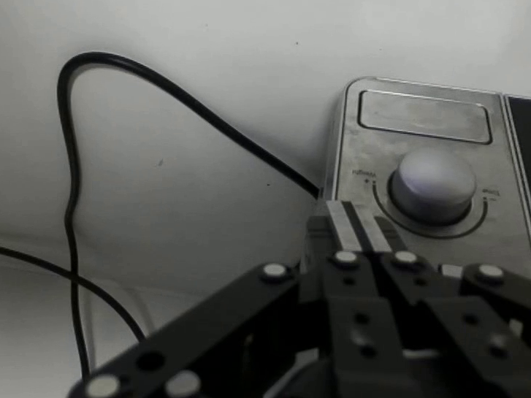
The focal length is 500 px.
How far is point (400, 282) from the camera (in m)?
0.117
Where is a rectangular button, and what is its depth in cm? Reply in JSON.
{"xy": [393, 112], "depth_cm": 23.8}
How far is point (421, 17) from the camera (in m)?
0.243
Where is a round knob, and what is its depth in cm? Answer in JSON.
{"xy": [432, 185], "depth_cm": 19.4}
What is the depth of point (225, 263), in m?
0.453
